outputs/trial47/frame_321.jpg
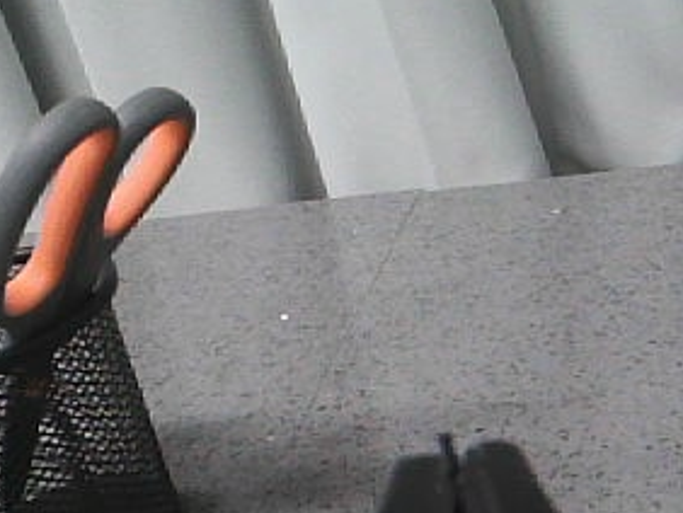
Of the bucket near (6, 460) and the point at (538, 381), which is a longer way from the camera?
The point at (538, 381).
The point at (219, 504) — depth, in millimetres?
424 millimeters.
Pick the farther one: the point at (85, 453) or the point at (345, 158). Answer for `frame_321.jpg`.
The point at (345, 158).
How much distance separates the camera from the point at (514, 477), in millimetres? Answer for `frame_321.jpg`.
104 millimeters.
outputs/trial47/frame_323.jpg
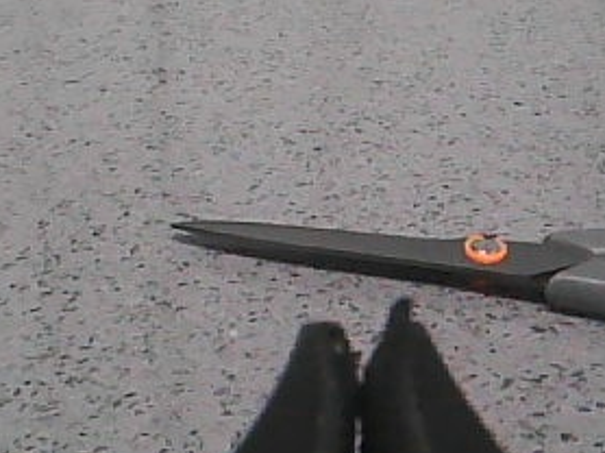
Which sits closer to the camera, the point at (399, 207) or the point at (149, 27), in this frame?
The point at (399, 207).
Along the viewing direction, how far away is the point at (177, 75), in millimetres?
370 millimeters.
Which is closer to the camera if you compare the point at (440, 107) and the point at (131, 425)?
The point at (131, 425).
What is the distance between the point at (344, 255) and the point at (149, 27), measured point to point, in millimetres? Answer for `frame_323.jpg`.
178 millimeters.
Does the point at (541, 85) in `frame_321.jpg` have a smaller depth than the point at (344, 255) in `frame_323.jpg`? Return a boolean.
False
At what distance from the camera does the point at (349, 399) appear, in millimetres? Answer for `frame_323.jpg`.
97 millimeters.
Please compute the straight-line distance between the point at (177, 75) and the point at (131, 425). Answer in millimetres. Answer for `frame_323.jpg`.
170 millimeters.
